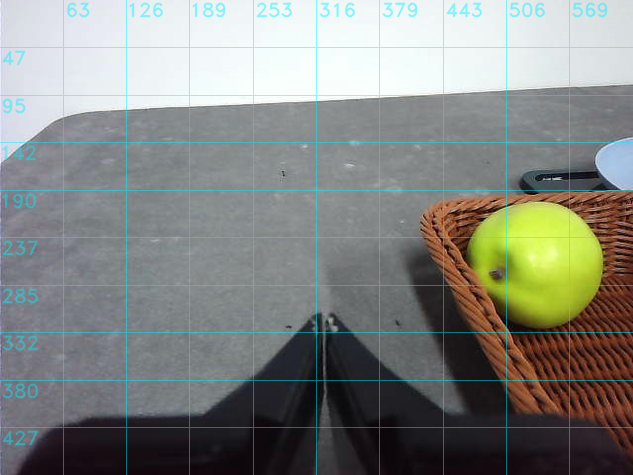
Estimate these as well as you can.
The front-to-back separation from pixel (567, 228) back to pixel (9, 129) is 0.46 meters.
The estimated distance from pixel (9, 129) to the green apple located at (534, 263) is 0.78 meters.
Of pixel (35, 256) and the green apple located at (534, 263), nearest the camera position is the green apple located at (534, 263).
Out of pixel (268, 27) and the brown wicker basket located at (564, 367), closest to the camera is the brown wicker basket located at (564, 367).
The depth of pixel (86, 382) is 0.27 meters.
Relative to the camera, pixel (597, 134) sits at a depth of 0.60 meters.
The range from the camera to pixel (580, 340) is 0.27 meters.
